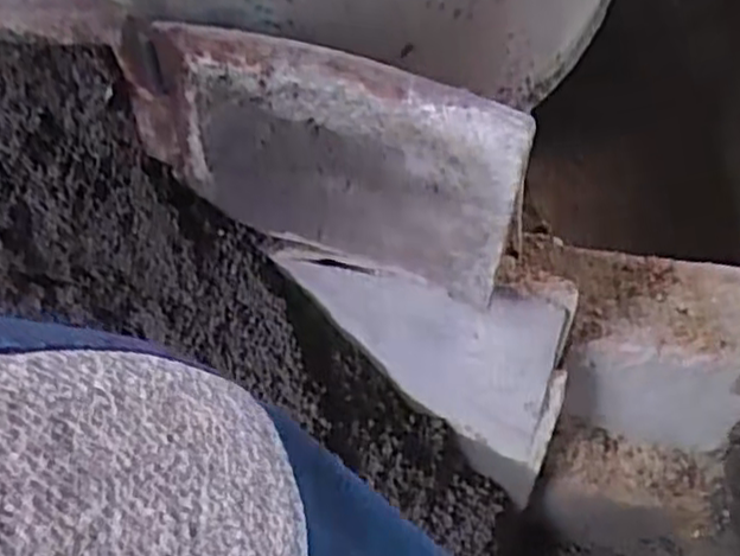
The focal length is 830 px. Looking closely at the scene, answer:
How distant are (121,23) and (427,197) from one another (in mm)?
346

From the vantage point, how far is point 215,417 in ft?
0.709

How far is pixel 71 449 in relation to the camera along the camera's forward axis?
0.606 feet

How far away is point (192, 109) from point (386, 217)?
0.235 meters

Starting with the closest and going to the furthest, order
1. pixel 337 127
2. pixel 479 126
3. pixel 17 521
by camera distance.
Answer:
pixel 17 521
pixel 479 126
pixel 337 127

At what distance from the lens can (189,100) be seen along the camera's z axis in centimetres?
86.6

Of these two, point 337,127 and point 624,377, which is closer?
point 337,127

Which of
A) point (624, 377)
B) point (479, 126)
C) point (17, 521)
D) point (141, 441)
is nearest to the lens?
point (17, 521)

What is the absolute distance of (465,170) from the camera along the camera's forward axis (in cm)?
80.9

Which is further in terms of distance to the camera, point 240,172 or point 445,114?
point 240,172

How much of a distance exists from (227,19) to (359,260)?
32.5 cm

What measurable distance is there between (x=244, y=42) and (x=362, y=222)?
0.250 m

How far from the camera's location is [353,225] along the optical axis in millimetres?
950

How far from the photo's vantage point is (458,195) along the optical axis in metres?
0.843

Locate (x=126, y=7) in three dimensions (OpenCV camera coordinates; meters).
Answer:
(-0.229, -0.255, 0.785)

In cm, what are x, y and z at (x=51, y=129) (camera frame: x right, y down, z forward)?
(-35.6, -16.6, 93.3)

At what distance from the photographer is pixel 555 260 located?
119.2 cm

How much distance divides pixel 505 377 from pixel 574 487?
273 millimetres

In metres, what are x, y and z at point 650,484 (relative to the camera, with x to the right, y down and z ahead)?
(0.417, 0.306, 1.237)

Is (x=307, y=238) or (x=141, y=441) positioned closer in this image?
(x=141, y=441)

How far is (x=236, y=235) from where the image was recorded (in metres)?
1.004

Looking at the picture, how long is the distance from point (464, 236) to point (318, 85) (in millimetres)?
224

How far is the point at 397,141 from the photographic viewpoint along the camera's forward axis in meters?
0.813
